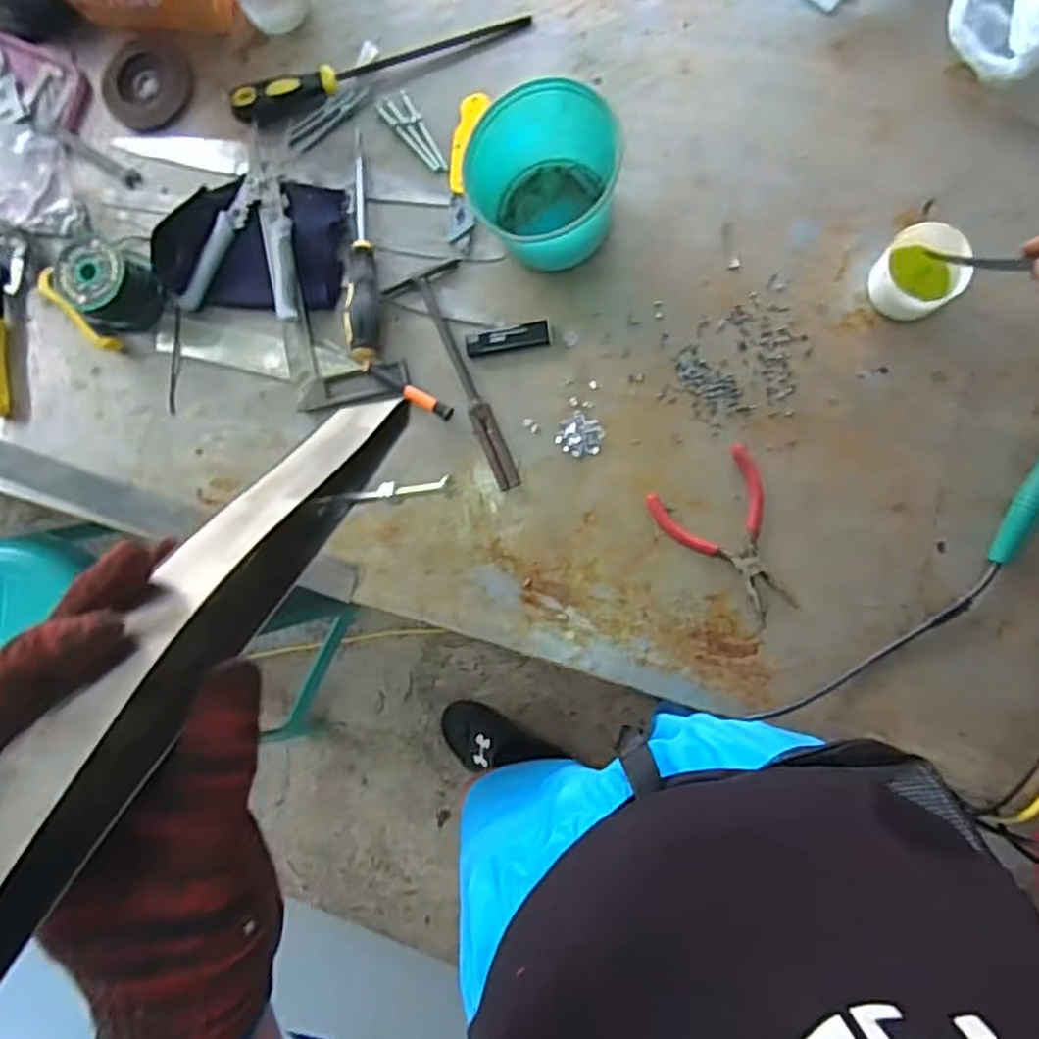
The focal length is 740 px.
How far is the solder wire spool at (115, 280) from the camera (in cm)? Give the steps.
Opposite edges: (54, 286), (162, 286)
True span parallel to the image plane ≈ 10.4 cm
Apparent span = 162 - 54 = 108 px
Distance from the camera = focal length * true span / apparent span = 740 * 10.4 / 108 = 71.3 cm
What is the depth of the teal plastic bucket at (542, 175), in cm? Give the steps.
Opposite edges: (543, 78), (543, 272)
True span parallel to the image plane ≈ 16.9 cm
Apparent span = 272 - 78 = 194 px
Distance from the camera = focal length * true span / apparent span = 740 * 16.9 / 194 = 64.5 cm
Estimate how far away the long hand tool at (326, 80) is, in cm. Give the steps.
Opposite edges: (229, 103), (529, 27)
True span parallel to the image plane ≈ 29.7 cm
Apparent span = sqrt((529 - 229)^2 + (103 - 27)^2) = 309 px
Distance from the camera = focal length * true span / apparent span = 740 * 29.7 / 309 = 71.1 cm
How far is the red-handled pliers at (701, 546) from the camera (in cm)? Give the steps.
Opposite edges: (646, 496), (794, 606)
True span parallel to the image plane ≈ 16.3 cm
Apparent span = sqrt((794 - 646)^2 + (606 - 496)^2) = 184 px
Distance from the camera = focal length * true span / apparent span = 740 * 16.3 / 184 = 65.6 cm
